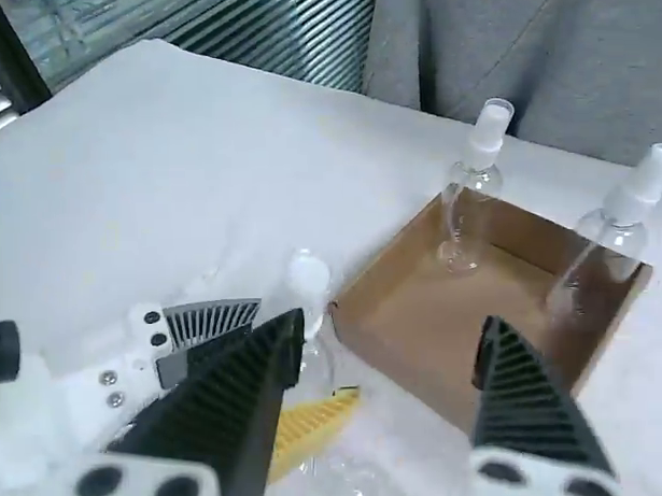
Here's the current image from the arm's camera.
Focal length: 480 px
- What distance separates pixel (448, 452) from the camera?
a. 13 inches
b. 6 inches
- a
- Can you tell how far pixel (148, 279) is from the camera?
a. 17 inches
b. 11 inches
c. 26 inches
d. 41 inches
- a
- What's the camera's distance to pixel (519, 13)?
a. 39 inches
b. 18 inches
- b
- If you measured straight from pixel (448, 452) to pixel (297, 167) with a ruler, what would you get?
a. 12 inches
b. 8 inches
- a
